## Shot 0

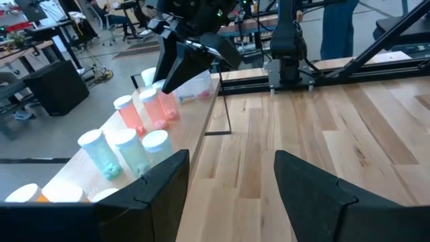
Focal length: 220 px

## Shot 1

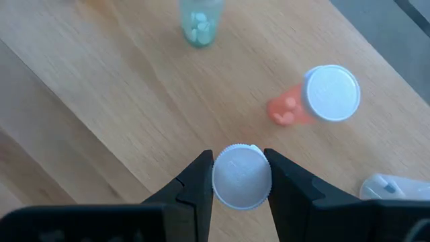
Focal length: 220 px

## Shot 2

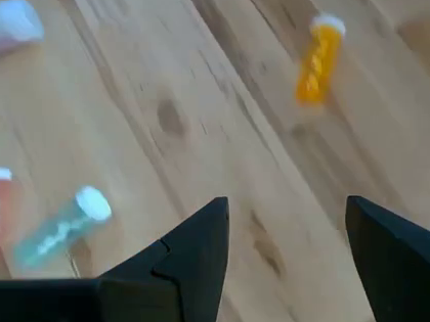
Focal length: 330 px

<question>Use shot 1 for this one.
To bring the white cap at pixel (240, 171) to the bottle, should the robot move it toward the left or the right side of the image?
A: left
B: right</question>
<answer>B</answer>
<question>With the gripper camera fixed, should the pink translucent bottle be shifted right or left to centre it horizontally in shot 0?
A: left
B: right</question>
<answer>B</answer>
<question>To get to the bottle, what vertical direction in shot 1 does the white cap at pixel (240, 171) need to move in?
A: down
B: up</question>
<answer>B</answer>
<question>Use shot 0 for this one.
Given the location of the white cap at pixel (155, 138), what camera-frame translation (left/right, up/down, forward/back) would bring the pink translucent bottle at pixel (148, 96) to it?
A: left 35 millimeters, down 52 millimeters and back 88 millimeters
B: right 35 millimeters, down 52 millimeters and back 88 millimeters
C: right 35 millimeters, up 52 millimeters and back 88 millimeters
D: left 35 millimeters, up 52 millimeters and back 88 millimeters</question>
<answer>B</answer>
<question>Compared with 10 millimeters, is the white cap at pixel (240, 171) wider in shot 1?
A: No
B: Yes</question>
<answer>B</answer>
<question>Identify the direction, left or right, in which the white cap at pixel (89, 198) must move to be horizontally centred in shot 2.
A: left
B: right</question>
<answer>B</answer>
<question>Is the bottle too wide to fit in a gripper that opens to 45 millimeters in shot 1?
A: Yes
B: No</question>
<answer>B</answer>
